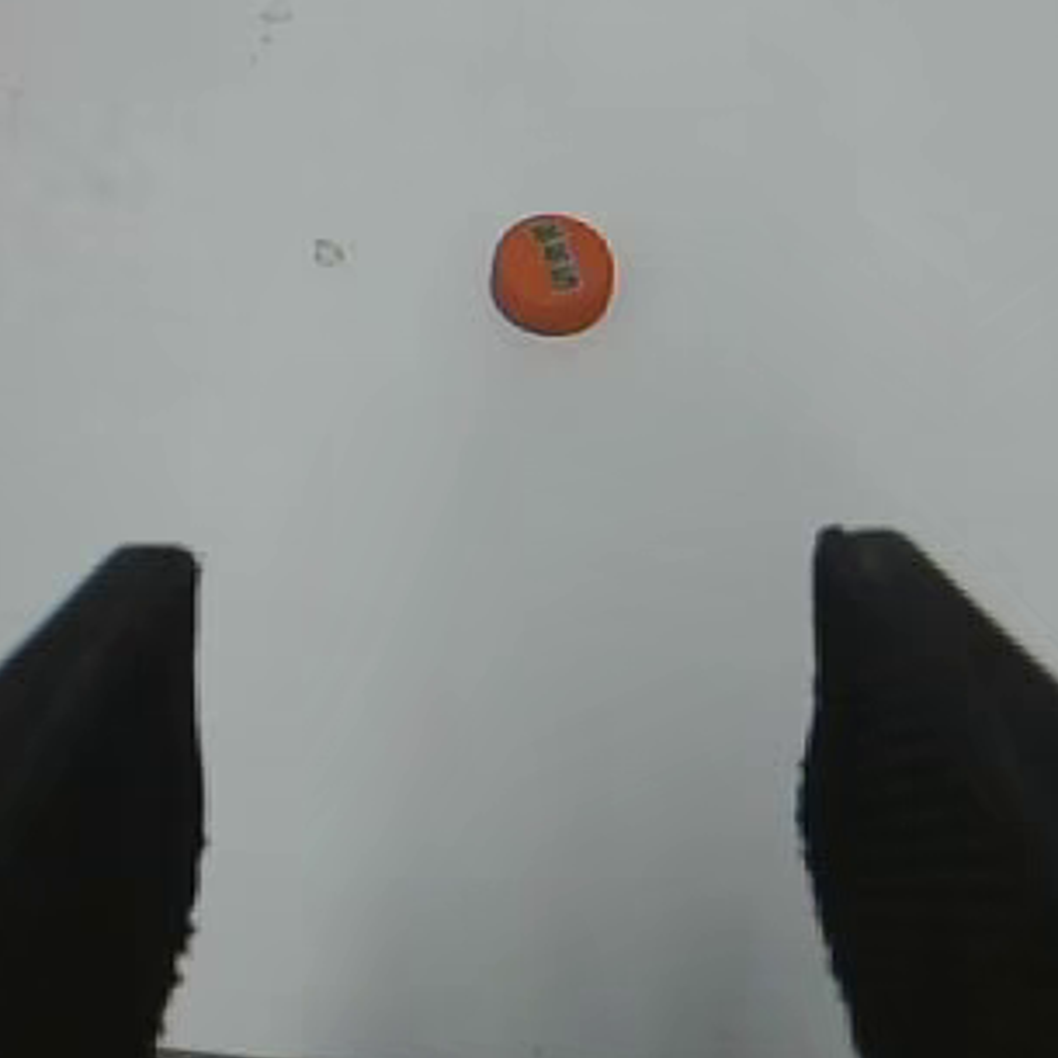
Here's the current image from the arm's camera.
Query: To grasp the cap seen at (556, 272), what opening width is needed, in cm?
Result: Close to 3.0 centimetres.
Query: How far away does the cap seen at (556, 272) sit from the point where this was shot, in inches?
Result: Roughly 15.8 inches.
